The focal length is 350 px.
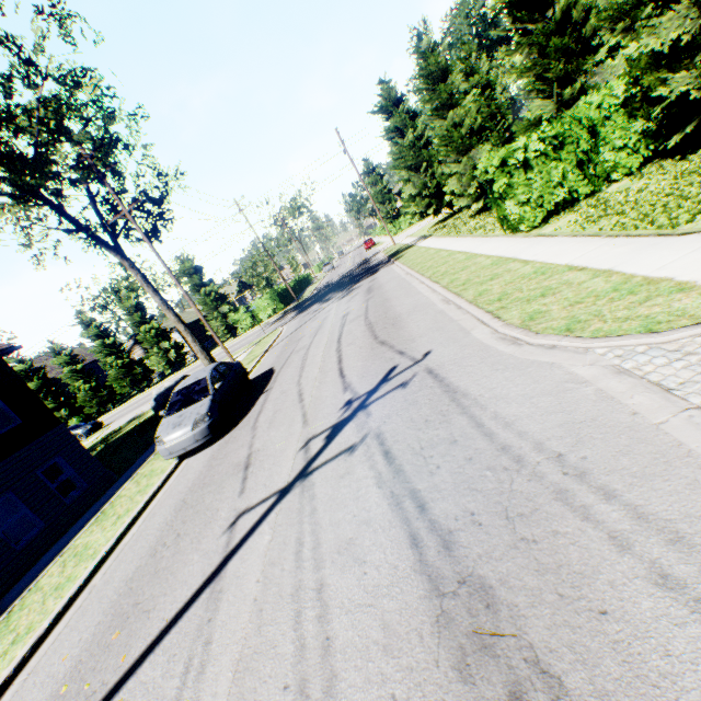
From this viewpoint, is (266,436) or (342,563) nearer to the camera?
(342,563)

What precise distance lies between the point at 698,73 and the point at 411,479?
11.3 metres

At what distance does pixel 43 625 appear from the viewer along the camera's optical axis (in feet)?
18.7

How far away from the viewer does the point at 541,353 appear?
16.9 feet

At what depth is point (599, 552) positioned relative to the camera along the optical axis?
2.55 meters

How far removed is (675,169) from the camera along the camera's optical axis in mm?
9477

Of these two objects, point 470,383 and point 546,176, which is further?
point 546,176

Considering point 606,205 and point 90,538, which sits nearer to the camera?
point 90,538

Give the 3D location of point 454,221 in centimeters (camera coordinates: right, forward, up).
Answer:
(772, 2614, 960)

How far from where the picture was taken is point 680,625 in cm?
201

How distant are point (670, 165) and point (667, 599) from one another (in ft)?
40.9

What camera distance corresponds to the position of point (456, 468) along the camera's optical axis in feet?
13.3

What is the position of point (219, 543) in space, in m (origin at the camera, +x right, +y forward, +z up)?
(-1.97, 5.28, -2.91)

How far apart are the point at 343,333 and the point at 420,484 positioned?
9591mm

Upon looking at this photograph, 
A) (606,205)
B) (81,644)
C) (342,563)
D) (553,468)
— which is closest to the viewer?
(553,468)

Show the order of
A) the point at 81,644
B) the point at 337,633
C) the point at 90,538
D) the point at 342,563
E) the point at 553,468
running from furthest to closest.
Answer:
1. the point at 90,538
2. the point at 81,644
3. the point at 342,563
4. the point at 553,468
5. the point at 337,633

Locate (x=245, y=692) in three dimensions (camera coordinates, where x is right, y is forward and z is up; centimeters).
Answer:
(-91, 304, -296)

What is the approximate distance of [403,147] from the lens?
28844mm

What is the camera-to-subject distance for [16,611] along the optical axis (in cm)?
673

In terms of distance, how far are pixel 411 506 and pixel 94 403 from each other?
1978 inches

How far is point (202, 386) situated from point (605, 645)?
10.8m

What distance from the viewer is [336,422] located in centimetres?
683

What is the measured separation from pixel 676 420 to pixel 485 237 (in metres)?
13.0
